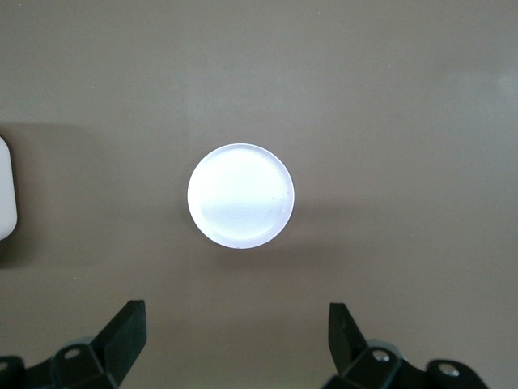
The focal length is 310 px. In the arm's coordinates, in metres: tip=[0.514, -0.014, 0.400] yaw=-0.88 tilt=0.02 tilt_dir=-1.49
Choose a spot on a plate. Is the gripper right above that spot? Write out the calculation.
Plate: at (239, 192)
Spot straight below the gripper: (248, 200)
Gap right in the image ≈ -0.016 m
Gap up in the image ≈ 0.014 m
Image right, in the arm's axes = (cos(yaw), sin(yaw)) = (cos(-0.88), sin(-0.88)) = (0.637, -0.771)
Image up, in the arm's axes = (-sin(yaw), cos(yaw)) = (0.771, 0.637)
Move = gap right × image right + gap up × image up = -0.016 × (0.637, -0.771) + 0.014 × (0.771, 0.637) = (0.001, 0.021) m
Target = tip + move = (0.514, -0.014) + (0.001, 0.021) = (0.515, 0.007) m
Distance to move = √(0.001² + 0.021²) = 0.021 m
Lined up (within 0.02 m)? 0.021 ≥ 0.02, so no
